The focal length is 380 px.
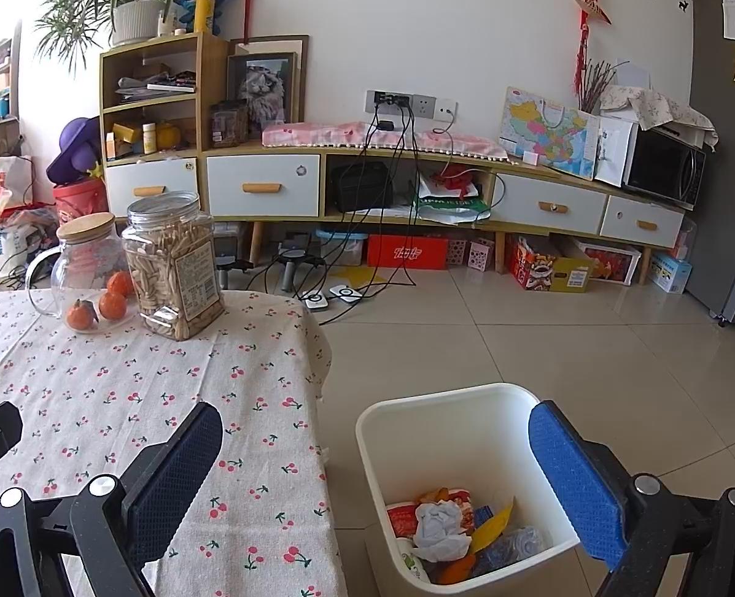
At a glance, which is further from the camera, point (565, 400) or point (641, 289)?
point (641, 289)

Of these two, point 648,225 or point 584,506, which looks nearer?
point 584,506

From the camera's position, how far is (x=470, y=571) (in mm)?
369

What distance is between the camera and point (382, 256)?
1.299 metres

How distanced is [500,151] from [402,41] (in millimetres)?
549

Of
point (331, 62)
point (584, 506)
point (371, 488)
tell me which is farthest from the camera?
point (331, 62)

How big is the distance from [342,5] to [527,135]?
0.855 m

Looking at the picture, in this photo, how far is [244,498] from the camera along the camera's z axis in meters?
0.239

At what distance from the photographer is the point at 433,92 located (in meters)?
1.245

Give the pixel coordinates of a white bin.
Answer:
(466, 499)

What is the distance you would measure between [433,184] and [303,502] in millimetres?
1136

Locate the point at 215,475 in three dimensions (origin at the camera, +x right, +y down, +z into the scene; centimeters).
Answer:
(-11.7, 13.4, 25.1)

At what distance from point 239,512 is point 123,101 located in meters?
1.343

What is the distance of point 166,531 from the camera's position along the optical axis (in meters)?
0.067

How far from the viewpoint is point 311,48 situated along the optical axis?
3.766 feet

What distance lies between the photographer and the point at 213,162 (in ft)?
3.467

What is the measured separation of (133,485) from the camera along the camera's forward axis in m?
0.066

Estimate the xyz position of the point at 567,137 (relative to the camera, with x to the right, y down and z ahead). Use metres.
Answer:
(0.780, -0.637, 1.241)
